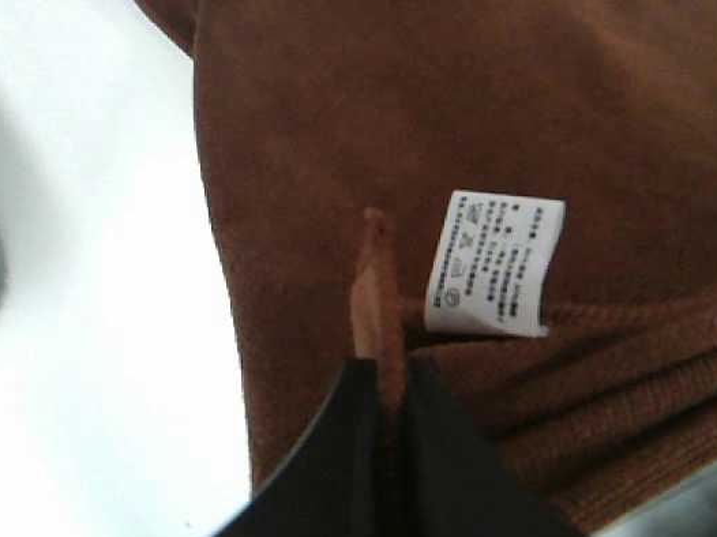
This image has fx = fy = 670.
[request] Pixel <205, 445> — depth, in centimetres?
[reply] 36.1 cm
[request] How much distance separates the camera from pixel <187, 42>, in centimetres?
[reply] 32.0 cm
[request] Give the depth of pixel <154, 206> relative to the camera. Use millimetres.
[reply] 342 mm
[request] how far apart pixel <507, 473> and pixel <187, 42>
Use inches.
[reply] 11.4 in
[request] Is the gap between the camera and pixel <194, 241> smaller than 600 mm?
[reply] yes
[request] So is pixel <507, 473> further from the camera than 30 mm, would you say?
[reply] yes
